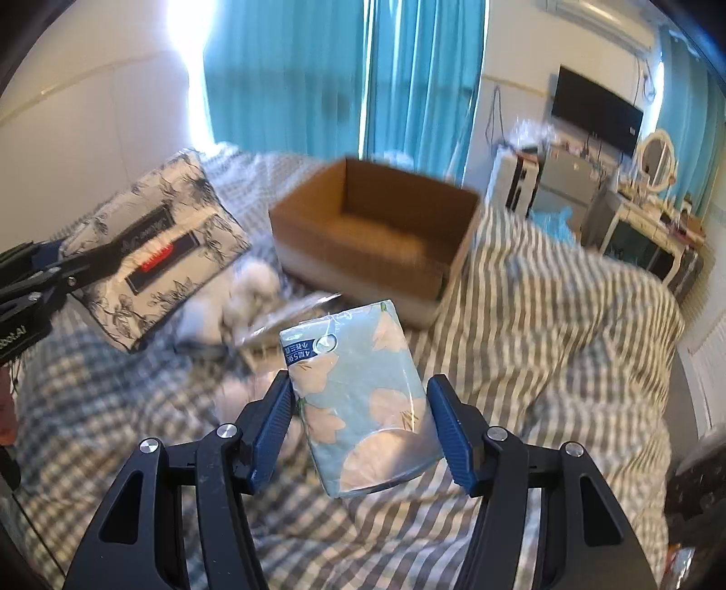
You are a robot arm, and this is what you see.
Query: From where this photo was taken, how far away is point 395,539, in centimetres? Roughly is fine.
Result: 17 cm
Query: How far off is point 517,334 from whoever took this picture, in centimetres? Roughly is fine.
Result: 32 cm
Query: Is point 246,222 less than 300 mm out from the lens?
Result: no
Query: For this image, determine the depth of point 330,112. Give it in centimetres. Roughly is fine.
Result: 162 cm
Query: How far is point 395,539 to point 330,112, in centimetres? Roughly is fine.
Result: 213 cm
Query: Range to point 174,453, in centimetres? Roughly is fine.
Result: 6 cm
